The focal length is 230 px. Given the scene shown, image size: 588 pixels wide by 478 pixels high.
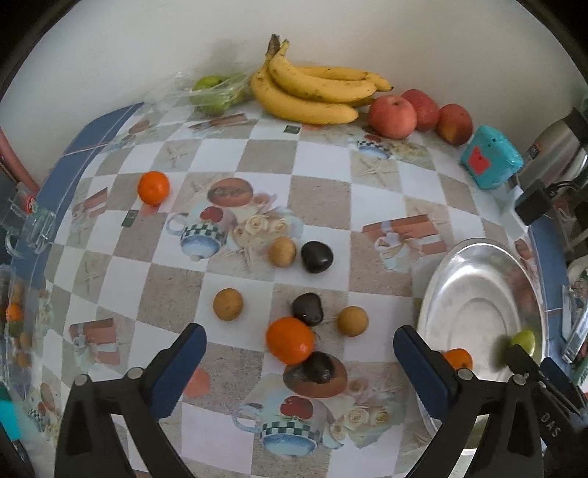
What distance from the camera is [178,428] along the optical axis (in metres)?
0.14

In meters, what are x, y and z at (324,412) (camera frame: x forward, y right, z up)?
(0.157, 0.022, -0.129)

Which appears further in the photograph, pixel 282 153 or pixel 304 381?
pixel 282 153

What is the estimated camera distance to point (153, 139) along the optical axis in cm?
27.3

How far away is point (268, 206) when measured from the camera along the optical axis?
0.23 meters

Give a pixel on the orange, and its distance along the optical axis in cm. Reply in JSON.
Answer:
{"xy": [290, 339], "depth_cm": 15.2}

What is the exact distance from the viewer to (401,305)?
197 mm

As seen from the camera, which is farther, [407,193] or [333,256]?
[407,193]

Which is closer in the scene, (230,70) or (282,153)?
(282,153)

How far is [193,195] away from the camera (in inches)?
9.26

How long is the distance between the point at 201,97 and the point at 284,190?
0.730 feet

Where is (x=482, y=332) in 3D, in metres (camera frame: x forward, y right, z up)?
(0.184, 0.212, -0.085)

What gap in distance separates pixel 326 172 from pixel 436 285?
0.559ft

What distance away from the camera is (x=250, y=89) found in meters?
0.29

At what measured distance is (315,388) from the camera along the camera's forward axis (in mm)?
166

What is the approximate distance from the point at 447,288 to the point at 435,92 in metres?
0.39

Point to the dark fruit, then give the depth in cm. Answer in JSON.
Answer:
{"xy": [307, 309], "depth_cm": 17.4}

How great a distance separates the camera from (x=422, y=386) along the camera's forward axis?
0.242 feet

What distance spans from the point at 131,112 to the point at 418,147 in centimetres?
59.8
